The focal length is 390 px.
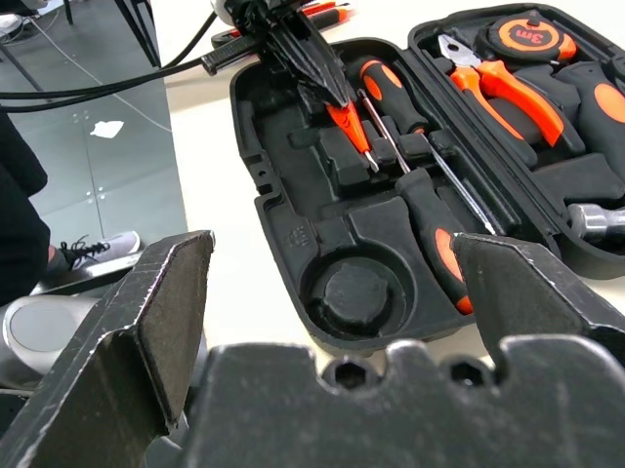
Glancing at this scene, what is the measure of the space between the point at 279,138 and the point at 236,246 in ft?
0.288

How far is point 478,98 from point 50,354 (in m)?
0.405

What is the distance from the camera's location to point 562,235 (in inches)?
7.93

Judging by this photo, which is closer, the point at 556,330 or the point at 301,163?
the point at 556,330

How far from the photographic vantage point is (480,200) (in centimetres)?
23.1

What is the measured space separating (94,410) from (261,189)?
0.613 ft

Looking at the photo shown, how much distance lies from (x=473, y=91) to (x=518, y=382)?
0.870 ft

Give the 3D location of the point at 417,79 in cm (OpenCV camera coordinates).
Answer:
(7.8, -11.1, 27.9)

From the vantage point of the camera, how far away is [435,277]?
0.201 meters

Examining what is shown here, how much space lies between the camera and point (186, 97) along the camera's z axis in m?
0.330

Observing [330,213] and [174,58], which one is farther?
[174,58]

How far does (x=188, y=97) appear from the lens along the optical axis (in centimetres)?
33.0

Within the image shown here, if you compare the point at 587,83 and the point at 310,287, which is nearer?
the point at 310,287

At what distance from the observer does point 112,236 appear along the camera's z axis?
1.143 meters

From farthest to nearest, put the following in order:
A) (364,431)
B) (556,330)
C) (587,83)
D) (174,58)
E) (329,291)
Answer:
1. (174,58)
2. (587,83)
3. (329,291)
4. (556,330)
5. (364,431)

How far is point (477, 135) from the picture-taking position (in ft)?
0.813

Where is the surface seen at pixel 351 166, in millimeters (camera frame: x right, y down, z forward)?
(26, -42, 243)

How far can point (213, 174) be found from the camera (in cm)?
27.5

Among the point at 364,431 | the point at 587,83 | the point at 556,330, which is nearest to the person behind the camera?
the point at 364,431

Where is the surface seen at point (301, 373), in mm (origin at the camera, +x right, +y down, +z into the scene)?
(-1, 18, 50)

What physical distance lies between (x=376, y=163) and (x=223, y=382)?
212 millimetres

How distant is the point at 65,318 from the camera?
1.178 ft

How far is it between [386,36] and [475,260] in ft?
1.100
